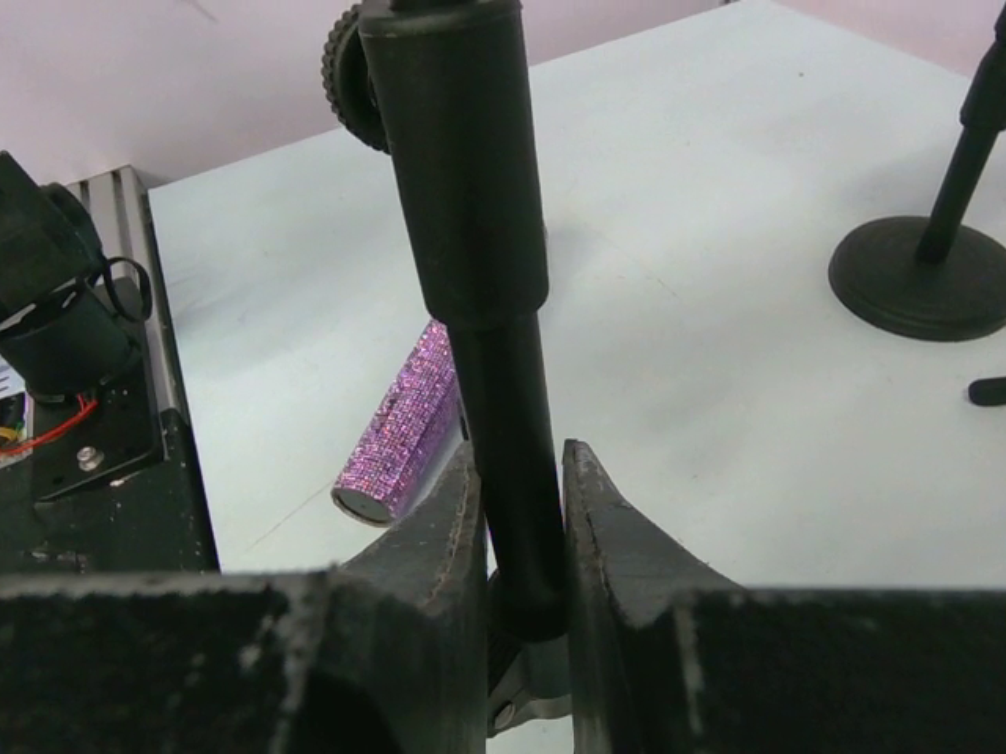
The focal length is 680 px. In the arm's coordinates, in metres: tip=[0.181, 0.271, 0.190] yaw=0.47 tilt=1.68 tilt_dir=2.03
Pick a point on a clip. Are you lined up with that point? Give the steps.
Clip: pixel (467, 189)
Going straight down, the gripper lands at: (583, 732)
Offset right in the image: about 0.001 m
Offset up in the image: about -0.020 m (as if seen from straight overhead; perspective puts the point's pixel above the landing spot)
Image right, in the arm's axes = (cos(yaw), sin(yaw)) = (cos(0.47), sin(0.47)) = (0.892, 0.453)
Image up, in the arm's axes = (-sin(yaw), cos(yaw)) = (-0.453, 0.892)
Move = offset right * image right + offset up * image up = 0.001 * (0.892, 0.453) + (-0.020) * (-0.453, 0.892) = (0.010, -0.017) m
Target = tip + move = (0.181, 0.271) + (0.010, -0.017) = (0.191, 0.254) m
Length of the move = sqrt(0.010^2 + (-0.017)^2) = 0.01972 m
Lined up (within 0.02 m)? 0.01972 < 0.02, so yes
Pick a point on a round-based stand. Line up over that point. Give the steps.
Round-based stand: pixel (929, 270)
Going straight down, the gripper lands at: (583, 732)
Offset right in the image: about 0.229 m
Offset up in the image: about 0.249 m
Image right, in the arm's axes = (cos(yaw), sin(yaw)) = (cos(0.47), sin(0.47)) = (0.892, 0.453)
Image up, in the arm's axes = (-sin(yaw), cos(yaw)) = (-0.453, 0.892)
Move = offset right * image right + offset up * image up = 0.229 * (0.892, 0.453) + 0.249 * (-0.453, 0.892) = (0.091, 0.326) m
Target = tip + move = (0.181, 0.271) + (0.091, 0.326) = (0.272, 0.597) m
Length of the move = sqrt(0.091^2 + 0.326^2) = 0.338 m
Already lined up (within 0.02 m)? 0.338 >= 0.02, so no
